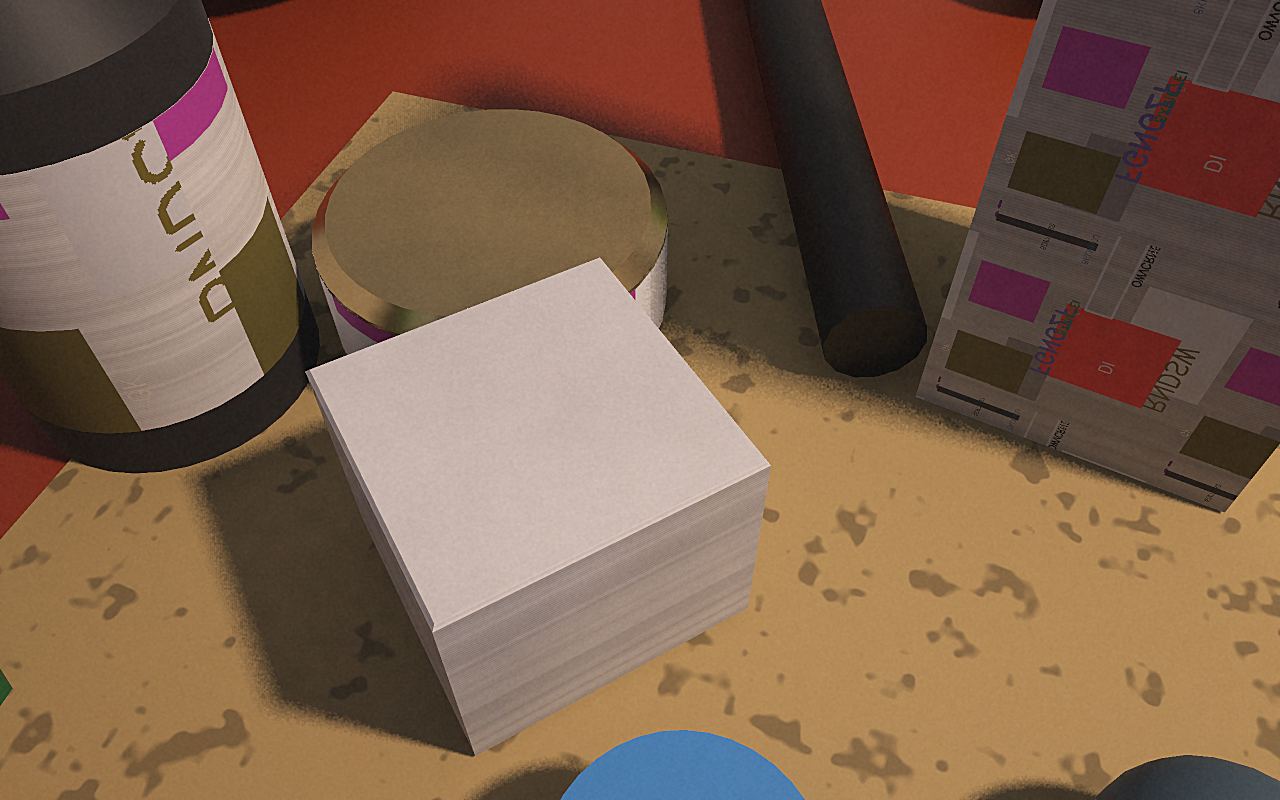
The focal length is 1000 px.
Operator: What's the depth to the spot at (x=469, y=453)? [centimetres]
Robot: 16.9 cm
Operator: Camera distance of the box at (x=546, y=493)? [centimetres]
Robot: 16.4 cm
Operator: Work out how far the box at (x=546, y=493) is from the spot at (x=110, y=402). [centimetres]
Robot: 10.8 cm
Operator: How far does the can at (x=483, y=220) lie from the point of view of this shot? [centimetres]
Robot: 23.3 cm
